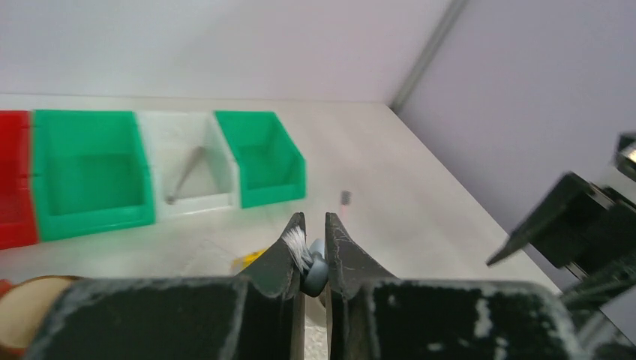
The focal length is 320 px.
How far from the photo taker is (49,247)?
389 millimetres

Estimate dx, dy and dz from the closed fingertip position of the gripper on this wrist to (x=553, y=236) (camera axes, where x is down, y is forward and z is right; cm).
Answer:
(4.1, 18.8, 24.9)

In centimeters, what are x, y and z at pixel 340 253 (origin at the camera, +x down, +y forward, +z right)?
(2.1, 9.4, 0.6)

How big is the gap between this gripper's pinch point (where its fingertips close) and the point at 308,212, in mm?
434

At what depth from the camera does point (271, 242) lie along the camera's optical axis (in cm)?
50.9

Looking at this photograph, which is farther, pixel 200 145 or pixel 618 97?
pixel 618 97

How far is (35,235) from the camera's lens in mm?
361

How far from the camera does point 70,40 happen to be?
51.8 cm

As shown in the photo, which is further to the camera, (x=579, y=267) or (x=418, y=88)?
(x=418, y=88)

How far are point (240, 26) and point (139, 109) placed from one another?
253mm

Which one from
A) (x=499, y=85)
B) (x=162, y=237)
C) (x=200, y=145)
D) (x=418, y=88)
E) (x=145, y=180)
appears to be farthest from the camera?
(x=418, y=88)

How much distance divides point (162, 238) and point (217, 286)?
0.470m

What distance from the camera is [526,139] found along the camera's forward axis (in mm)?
759

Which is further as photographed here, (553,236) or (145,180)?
(145,180)

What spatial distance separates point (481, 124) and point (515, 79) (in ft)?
0.430

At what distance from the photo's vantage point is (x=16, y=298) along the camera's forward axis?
27.8 centimetres

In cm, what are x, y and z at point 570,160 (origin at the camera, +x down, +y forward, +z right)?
(-4.6, 69.6, 54.7)

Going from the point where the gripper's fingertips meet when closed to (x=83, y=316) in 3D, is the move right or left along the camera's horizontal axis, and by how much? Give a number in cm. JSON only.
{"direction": "left", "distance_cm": 2.2}

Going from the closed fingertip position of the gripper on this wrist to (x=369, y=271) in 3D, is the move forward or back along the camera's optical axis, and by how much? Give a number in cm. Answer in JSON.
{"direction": "back", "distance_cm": 6.8}

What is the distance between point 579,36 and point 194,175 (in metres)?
0.810

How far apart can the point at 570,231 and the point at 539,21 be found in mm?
608

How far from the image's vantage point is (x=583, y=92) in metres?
0.666

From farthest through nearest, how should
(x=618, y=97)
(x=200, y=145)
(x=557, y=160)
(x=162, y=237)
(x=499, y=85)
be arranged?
(x=499, y=85) > (x=557, y=160) > (x=618, y=97) > (x=200, y=145) > (x=162, y=237)

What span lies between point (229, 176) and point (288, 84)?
1.258 feet

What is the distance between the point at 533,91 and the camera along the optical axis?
736mm

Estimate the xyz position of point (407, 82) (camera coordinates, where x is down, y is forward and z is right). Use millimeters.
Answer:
(-305, 988, 270)

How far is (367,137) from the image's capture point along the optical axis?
33.05 inches
